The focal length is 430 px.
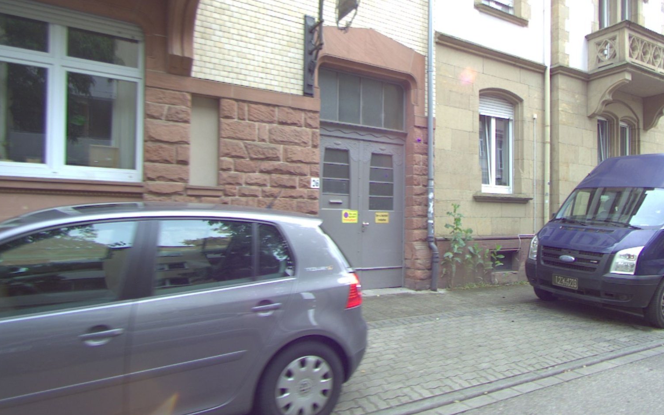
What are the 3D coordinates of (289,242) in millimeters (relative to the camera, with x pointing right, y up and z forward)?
(-300, -236, 3064)

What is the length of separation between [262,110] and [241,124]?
1.29 feet

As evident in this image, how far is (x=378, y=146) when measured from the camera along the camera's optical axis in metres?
7.74

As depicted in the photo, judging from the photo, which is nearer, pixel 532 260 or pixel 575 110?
pixel 532 260

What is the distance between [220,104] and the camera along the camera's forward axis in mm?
6068

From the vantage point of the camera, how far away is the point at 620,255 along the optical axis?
578cm

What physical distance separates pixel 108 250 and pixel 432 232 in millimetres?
5649

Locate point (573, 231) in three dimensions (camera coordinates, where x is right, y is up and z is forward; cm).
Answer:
(366, -35, 641)

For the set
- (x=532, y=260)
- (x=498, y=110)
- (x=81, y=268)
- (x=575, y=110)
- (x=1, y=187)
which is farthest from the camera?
(x=575, y=110)

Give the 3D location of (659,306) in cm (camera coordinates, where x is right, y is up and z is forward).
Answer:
(457, -133, 586)

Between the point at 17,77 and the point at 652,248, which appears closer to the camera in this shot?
the point at 652,248

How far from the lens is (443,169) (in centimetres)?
806

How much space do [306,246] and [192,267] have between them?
1.10m

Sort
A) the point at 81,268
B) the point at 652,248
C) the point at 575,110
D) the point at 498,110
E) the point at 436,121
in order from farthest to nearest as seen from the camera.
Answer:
the point at 575,110 > the point at 498,110 > the point at 436,121 > the point at 652,248 > the point at 81,268

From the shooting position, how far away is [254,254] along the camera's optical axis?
3.07 m

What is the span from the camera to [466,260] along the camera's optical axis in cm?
823

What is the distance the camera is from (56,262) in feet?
11.4

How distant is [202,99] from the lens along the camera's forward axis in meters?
6.18

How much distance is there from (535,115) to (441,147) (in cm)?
297

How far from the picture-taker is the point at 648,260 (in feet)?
18.5

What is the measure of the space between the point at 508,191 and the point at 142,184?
23.0ft

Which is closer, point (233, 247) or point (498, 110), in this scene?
point (233, 247)

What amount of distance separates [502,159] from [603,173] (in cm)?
247
